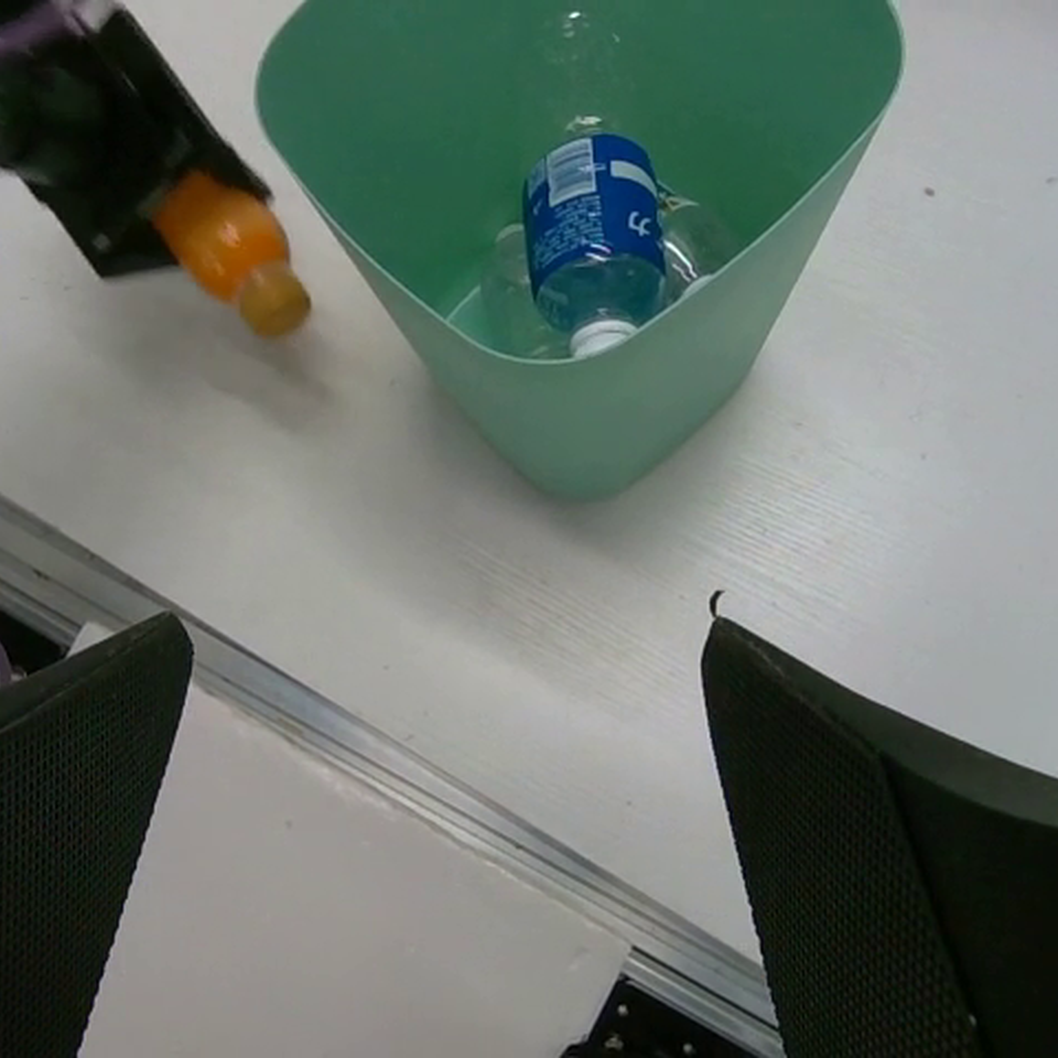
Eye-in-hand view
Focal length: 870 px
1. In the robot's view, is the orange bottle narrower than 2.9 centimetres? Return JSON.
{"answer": false}
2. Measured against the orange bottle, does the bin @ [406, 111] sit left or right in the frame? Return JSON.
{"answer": "right"}
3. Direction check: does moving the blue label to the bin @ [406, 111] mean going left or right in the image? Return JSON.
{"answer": "left"}
